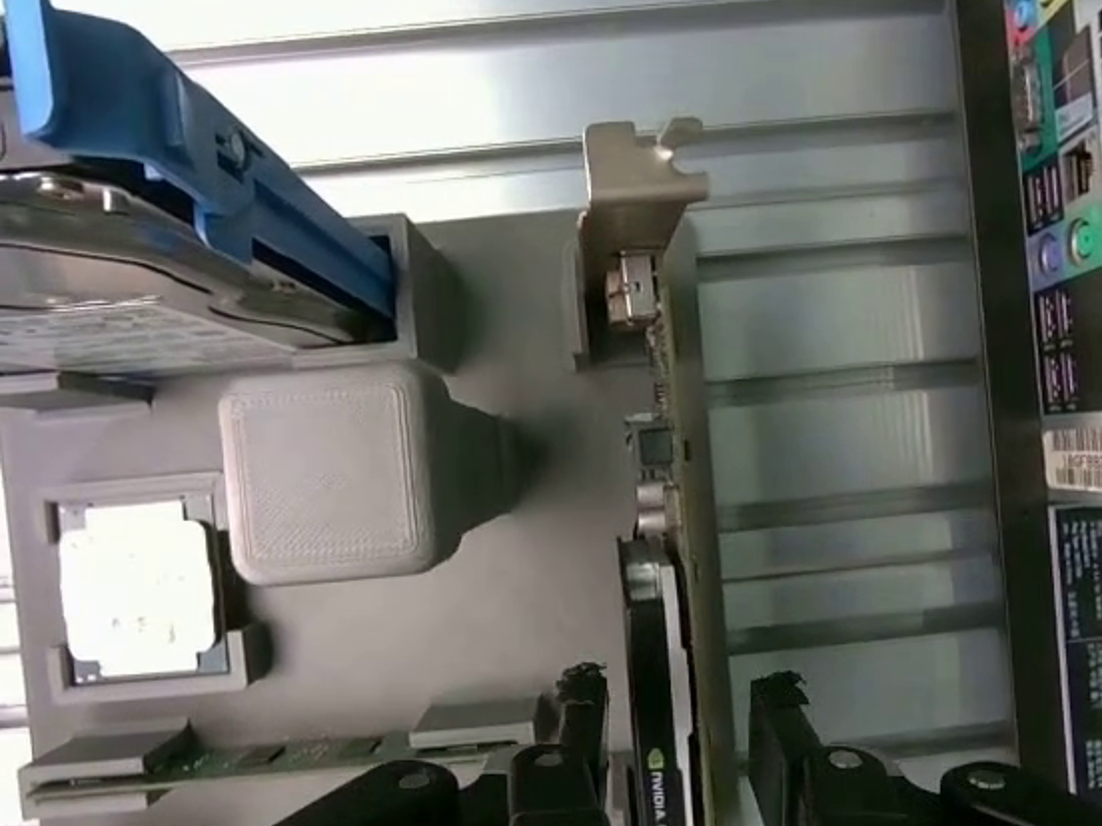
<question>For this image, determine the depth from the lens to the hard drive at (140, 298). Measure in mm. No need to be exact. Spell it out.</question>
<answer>one hundred thirty-seven millimetres</answer>
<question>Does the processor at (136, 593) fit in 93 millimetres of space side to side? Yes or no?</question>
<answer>yes</answer>
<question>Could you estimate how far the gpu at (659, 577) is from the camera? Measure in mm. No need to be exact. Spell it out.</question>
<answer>one hundred seventy-one millimetres</answer>
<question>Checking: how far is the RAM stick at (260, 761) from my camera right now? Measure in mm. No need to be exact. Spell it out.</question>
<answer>two hundred twenty-five millimetres</answer>
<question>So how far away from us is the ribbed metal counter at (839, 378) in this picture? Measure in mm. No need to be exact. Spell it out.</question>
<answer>two hundred forty-nine millimetres</answer>
